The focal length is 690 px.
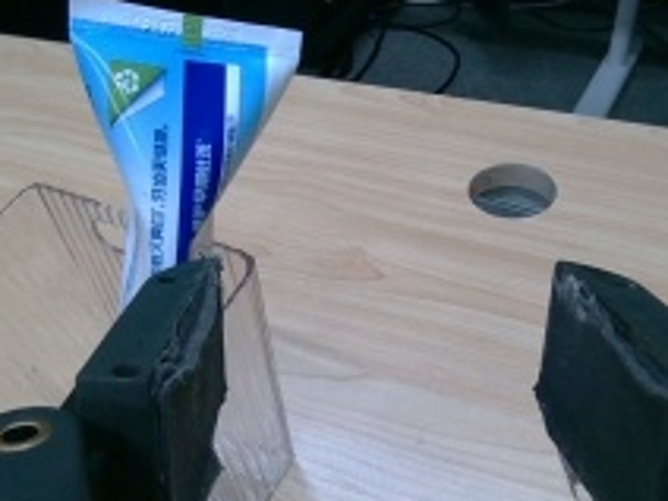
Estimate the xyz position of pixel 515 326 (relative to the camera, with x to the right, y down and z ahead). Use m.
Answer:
(0.087, 0.037, 0.328)

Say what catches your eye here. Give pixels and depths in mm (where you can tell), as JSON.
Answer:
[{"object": "clear plastic holder", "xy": [55, 370]}, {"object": "blue-and-white toothpaste tube", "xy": [174, 171], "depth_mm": 174}]

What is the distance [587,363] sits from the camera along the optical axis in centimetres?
8.9

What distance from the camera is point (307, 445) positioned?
0.295 m

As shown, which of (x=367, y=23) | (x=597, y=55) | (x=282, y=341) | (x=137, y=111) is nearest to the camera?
(x=137, y=111)

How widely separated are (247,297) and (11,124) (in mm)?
400

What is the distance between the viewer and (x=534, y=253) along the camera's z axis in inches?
14.18

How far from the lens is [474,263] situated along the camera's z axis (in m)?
0.361

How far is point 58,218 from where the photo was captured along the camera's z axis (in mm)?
266

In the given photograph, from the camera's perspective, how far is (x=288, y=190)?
42.5 cm

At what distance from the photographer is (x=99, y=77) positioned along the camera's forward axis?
0.171 metres

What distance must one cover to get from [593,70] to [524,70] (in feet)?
0.504

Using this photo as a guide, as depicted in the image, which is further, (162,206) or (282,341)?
(282,341)

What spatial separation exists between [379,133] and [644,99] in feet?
4.109

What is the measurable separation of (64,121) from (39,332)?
0.943ft

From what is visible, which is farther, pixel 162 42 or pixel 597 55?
pixel 597 55

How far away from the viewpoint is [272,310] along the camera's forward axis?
1.168ft

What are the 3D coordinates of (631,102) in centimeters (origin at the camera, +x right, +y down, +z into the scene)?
(64.4, -31.9, 150.0)
